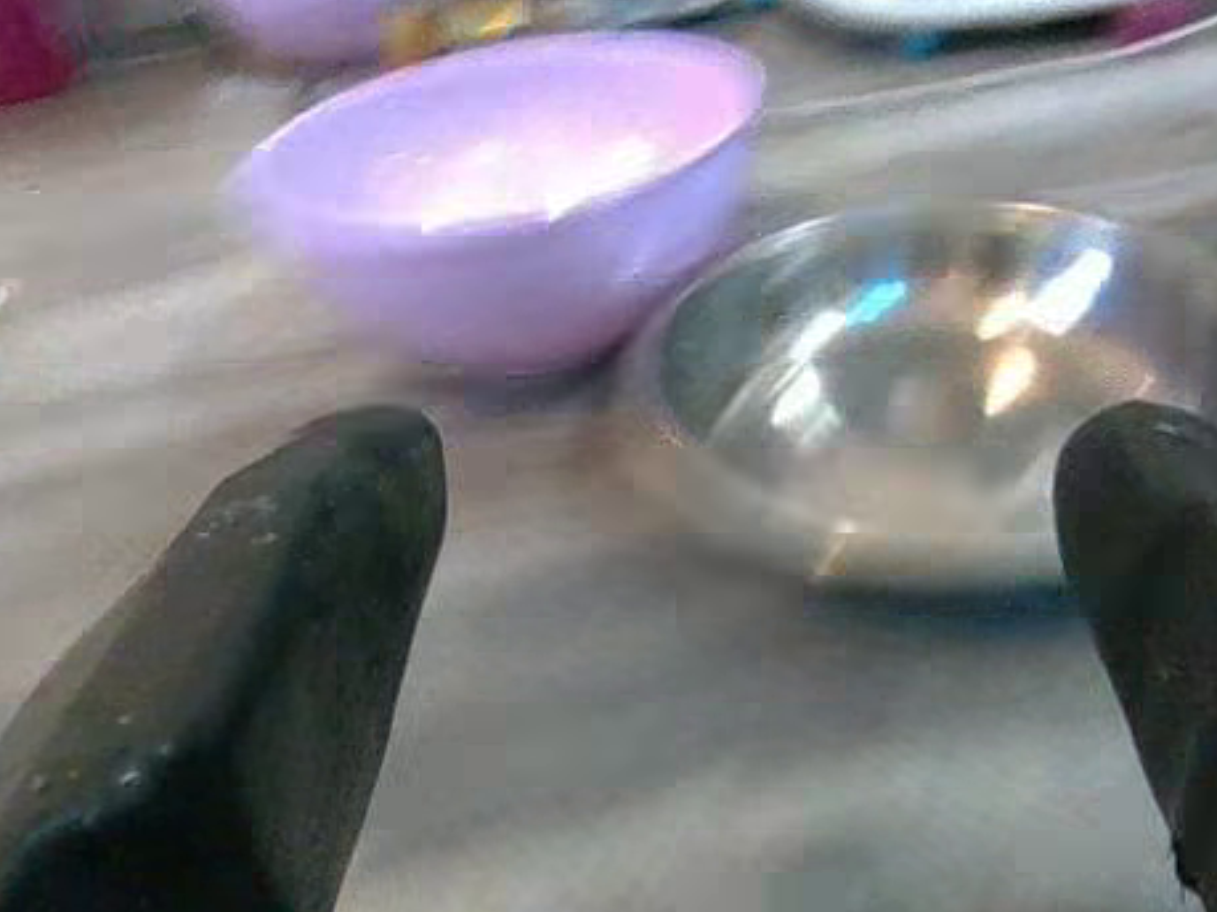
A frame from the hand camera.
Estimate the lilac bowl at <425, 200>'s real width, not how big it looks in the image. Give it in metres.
About 0.112 m.
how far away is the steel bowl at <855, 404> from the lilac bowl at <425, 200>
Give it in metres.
About 0.152 m.
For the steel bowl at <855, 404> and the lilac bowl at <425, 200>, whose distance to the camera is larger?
The lilac bowl.
